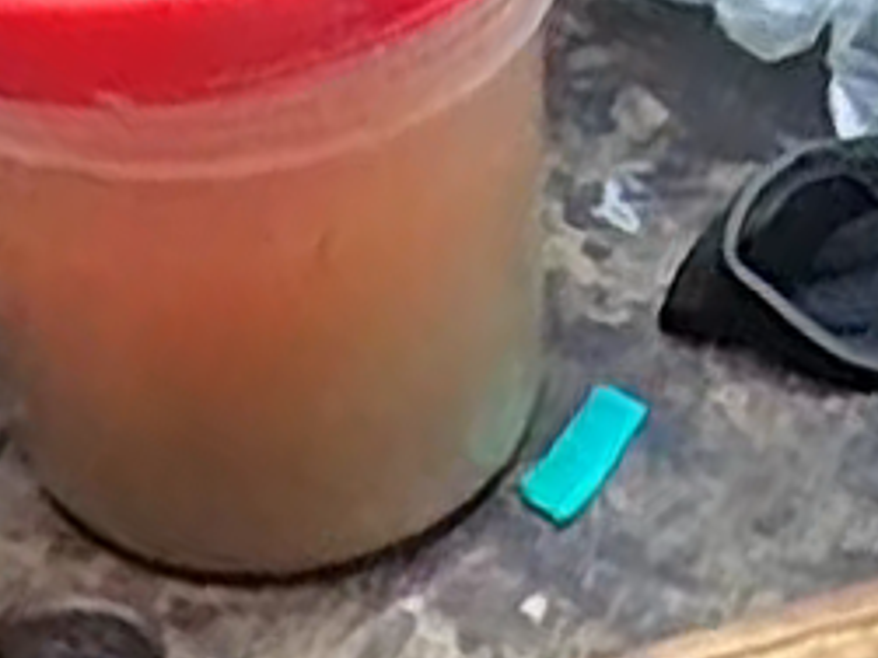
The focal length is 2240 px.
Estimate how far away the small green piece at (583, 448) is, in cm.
46.7
